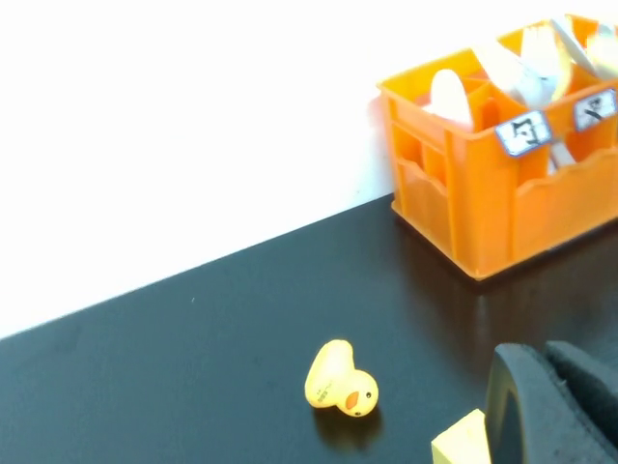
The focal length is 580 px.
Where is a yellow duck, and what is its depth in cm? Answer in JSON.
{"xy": [340, 380], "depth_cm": 38.1}
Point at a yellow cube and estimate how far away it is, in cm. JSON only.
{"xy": [468, 446], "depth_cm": 32.2}
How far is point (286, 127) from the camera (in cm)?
53.9
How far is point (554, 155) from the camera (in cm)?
46.9
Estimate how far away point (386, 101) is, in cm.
50.5
